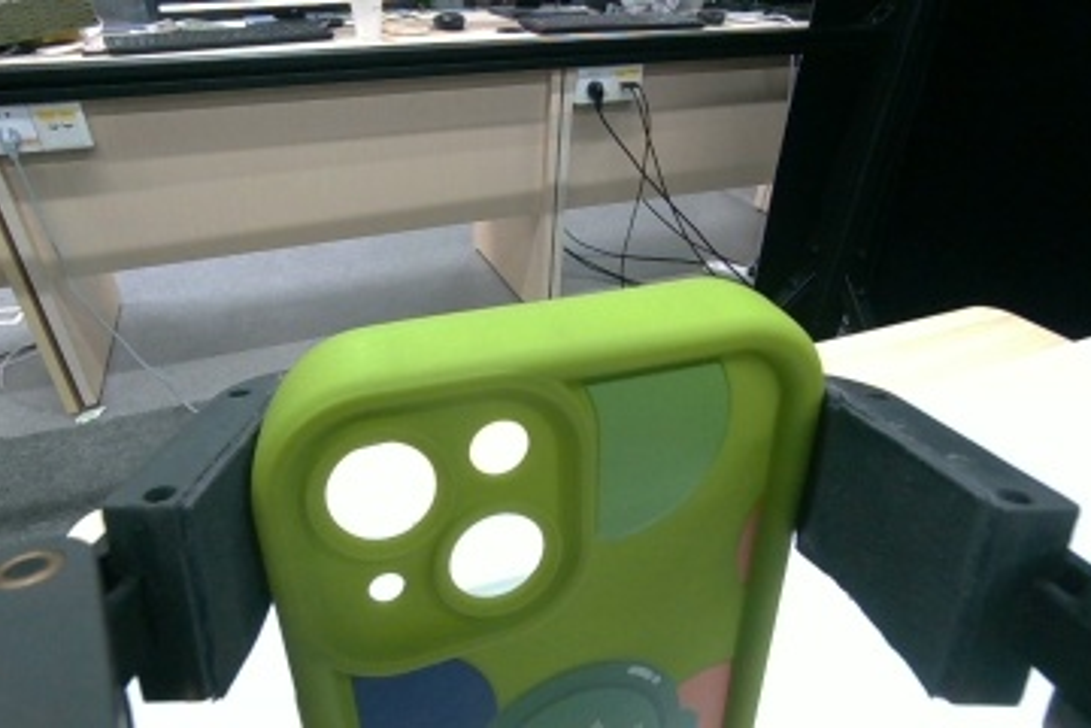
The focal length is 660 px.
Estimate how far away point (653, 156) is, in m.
1.662
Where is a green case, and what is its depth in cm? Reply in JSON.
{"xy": [531, 462], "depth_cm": 8.2}
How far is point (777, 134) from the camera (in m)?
1.776
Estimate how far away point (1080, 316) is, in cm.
107.4
